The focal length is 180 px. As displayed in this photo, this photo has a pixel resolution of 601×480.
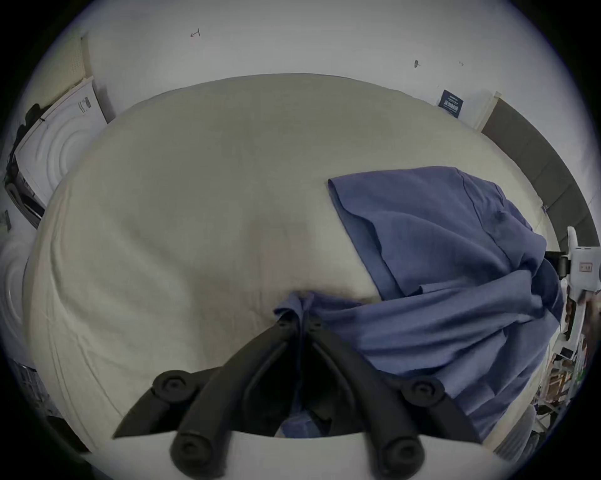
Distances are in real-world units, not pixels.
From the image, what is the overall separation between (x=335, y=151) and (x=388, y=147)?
3.41 inches

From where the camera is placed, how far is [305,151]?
0.577 feet

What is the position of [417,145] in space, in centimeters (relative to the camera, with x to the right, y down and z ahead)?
(18.8, -15.5, 21.9)

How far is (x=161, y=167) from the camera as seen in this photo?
0.160 metres

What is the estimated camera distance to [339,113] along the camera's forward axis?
246 millimetres

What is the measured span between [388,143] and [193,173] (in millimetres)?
249

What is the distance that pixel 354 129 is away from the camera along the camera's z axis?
0.705 ft

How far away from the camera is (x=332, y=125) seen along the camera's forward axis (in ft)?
0.708

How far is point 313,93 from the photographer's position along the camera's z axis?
1.013 feet

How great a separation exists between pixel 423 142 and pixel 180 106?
55.3 cm

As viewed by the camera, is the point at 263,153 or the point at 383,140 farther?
the point at 383,140

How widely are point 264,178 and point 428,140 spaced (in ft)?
1.055

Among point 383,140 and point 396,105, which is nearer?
point 383,140

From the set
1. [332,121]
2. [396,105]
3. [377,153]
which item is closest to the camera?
[377,153]

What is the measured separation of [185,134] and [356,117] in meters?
0.276

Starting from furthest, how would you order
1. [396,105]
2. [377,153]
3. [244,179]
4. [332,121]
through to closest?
[396,105], [332,121], [377,153], [244,179]

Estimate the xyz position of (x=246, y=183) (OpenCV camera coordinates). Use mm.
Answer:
(-49, -52, 149)

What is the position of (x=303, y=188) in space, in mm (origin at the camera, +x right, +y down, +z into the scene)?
(2, -47, 154)

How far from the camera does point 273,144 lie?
0.591 ft

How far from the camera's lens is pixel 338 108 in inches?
10.27

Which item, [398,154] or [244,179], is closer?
[244,179]

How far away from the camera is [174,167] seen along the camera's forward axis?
6.26 inches

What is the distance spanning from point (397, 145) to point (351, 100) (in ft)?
0.665
